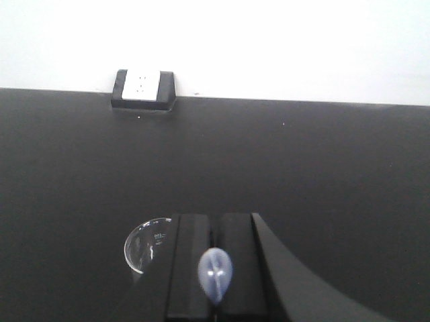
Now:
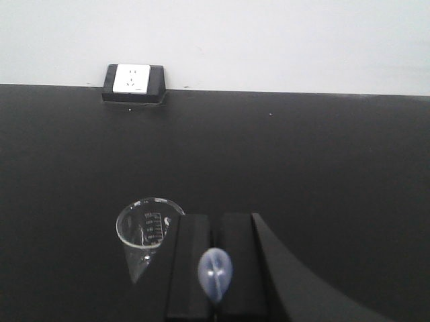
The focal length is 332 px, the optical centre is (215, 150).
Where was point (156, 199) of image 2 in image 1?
[167, 219]
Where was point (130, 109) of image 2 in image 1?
[139, 116]
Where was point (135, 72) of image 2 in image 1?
[145, 78]
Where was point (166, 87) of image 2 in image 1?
[177, 94]
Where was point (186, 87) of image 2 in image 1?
[196, 94]
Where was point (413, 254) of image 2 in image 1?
out of view
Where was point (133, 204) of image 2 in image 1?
[142, 225]
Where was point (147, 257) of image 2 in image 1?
hidden
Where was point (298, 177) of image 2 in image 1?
[315, 192]
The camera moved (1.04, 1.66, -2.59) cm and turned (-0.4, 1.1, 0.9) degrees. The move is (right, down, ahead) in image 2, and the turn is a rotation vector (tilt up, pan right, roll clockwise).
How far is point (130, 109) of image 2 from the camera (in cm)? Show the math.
Match in image 1: (139, 116)
Lens distortion: small
With the camera's turn undone = (139, 116) rotated by (0.4, -1.1, -0.9) degrees = (132, 115)
Parallax in y = 115 - 109 = 6 px, too small to triangulate
Depth by eye ≈ 80.8 cm
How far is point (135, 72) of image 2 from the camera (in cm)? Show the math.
Match in image 1: (145, 78)
Lens distortion: small
With the camera's turn undone = (145, 78) rotated by (0.4, -1.1, -0.9) degrees = (137, 76)
Parallax in y = 76 - 72 = 4 px, too small to triangulate
Depth by eye ≈ 85.5 cm
